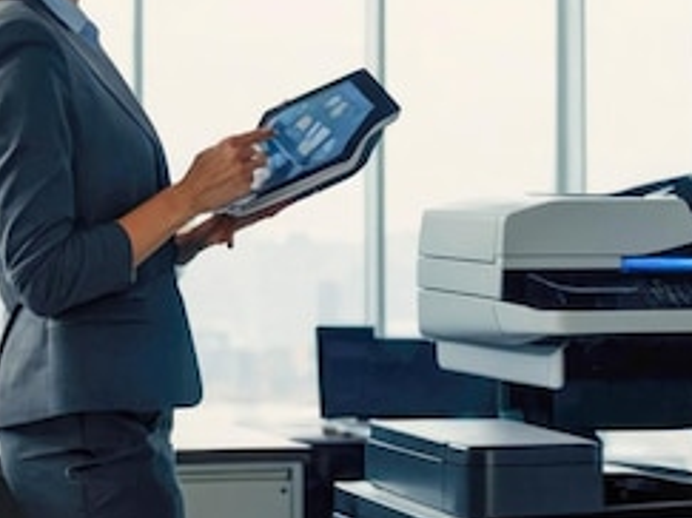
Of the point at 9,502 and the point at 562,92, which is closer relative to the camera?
the point at 9,502

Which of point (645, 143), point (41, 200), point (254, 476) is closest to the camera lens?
point (41, 200)

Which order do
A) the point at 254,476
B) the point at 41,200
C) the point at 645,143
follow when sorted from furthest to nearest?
the point at 645,143
the point at 254,476
the point at 41,200

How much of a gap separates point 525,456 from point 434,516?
155 millimetres

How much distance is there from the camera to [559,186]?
25.7ft

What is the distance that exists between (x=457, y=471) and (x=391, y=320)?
5.78 m

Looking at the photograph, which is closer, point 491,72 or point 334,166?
point 334,166

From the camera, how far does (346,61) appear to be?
26.0 feet

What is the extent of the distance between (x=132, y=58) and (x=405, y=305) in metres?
1.58

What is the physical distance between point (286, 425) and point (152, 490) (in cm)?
220

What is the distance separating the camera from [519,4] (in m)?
8.02

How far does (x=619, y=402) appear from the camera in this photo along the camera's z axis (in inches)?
90.4

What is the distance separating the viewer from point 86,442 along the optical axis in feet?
6.26

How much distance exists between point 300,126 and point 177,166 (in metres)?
5.66

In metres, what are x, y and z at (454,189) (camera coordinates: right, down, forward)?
(0.47, -0.31, 7.94)

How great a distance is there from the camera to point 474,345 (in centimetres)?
237

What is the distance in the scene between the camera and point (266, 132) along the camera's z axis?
211cm

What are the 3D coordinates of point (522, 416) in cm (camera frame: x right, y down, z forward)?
(23, 21, 238)

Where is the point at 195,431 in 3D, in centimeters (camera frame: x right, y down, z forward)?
(-27, 31, 335)

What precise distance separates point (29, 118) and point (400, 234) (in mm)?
6119

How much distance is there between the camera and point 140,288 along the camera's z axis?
1.95 m

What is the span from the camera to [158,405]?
1.93 metres

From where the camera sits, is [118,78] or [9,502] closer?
[118,78]
